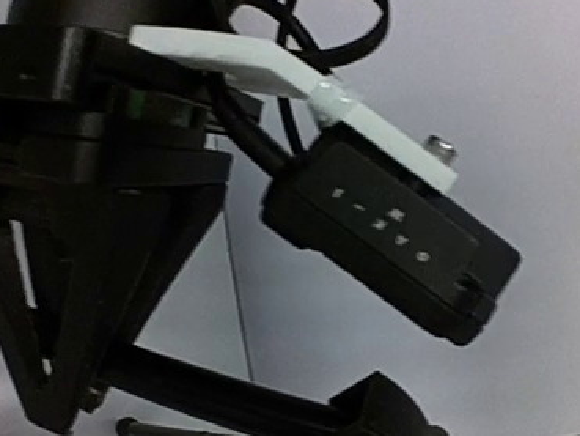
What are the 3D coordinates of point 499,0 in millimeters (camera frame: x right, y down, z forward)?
(230, -251, 549)

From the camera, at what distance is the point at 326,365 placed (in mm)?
575

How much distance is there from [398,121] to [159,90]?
49.5cm

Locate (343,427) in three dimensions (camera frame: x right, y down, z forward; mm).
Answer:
(12, 48, 118)

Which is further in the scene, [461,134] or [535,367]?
[461,134]

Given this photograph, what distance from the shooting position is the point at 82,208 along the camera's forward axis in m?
0.113

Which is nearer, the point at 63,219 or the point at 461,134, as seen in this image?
the point at 63,219

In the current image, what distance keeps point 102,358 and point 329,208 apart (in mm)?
76

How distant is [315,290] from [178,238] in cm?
46.1

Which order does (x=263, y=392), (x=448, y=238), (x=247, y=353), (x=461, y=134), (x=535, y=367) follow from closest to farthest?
(x=448, y=238) → (x=263, y=392) → (x=535, y=367) → (x=461, y=134) → (x=247, y=353)

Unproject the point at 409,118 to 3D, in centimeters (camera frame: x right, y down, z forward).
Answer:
(12.9, -10.9, 57.4)

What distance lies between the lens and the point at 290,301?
1.982 ft

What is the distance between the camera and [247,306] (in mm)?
625

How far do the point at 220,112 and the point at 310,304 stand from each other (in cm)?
48.0

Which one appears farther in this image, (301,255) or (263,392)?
(301,255)

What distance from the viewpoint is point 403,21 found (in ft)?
1.954

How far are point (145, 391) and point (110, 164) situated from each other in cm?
6.7

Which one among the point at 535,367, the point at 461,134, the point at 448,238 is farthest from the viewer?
the point at 461,134

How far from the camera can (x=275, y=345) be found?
604 millimetres

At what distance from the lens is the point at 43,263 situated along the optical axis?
14.9cm

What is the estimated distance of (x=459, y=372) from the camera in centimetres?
51.1

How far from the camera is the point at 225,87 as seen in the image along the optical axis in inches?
5.11

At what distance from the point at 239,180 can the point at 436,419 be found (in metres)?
0.357
